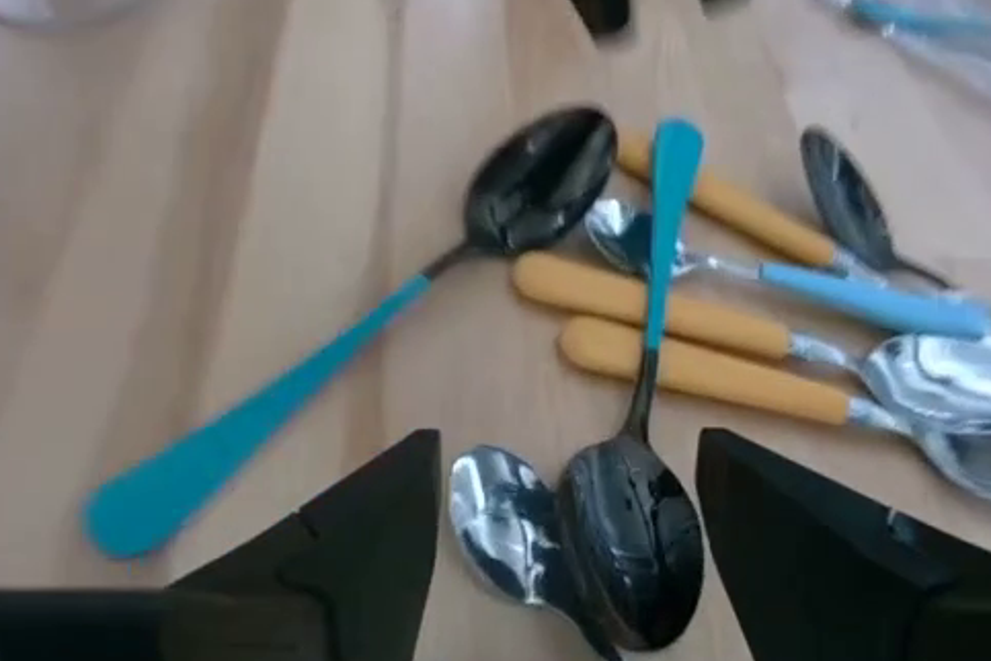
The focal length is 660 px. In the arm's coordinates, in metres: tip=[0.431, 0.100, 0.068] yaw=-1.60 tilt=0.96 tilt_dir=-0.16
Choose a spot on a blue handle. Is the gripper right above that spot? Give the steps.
Blue handle: pixel (903, 313)
Spot straight below the gripper: (498, 558)
Gap right in the image ≈ 0.152 m
Gap up in the image ≈ 0.097 m
Image right, in the arm's axes = (cos(yaw), sin(yaw)) = (cos(-1.60), sin(-1.60)) = (-0.029, -1.000)
Image up, in the arm's axes = (-sin(yaw), cos(yaw)) = (1.000, -0.029)
Move = gap right * image right + gap up * image up = 0.152 * (-0.029, -1.000) + 0.097 * (1.000, -0.029) = (0.093, -0.155) m
New position = tip + move = (0.431, 0.100) + (0.093, -0.155) = (0.524, -0.055) m
Distance to move = sqrt(0.093^2 + (-0.155)^2) = 0.181 m
Lined up (within 0.02 m)? 0.181 >= 0.02, so no
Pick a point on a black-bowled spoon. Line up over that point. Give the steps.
Black-bowled spoon: pixel (538, 181)
Spot straight below the gripper: (498, 558)
Gap right in the image ≈ 0.011 m
Gap up in the image ≈ 0.123 m
Image right, in the arm's axes = (cos(yaw), sin(yaw)) = (cos(-1.60), sin(-1.60)) = (-0.029, -1.000)
Image up, in the arm's axes = (-sin(yaw), cos(yaw)) = (1.000, -0.029)
Move = gap right * image right + gap up * image up = 0.011 * (-0.029, -1.000) + 0.123 * (1.000, -0.029) = (0.123, -0.015) m
New position = tip + move = (0.431, 0.100) + (0.123, -0.015) = (0.554, 0.085) m
Distance to move = sqrt(0.123^2 + (-0.015)^2) = 0.124 m
Lined up before moving (within 0.02 m)? 0.124 >= 0.02, so no
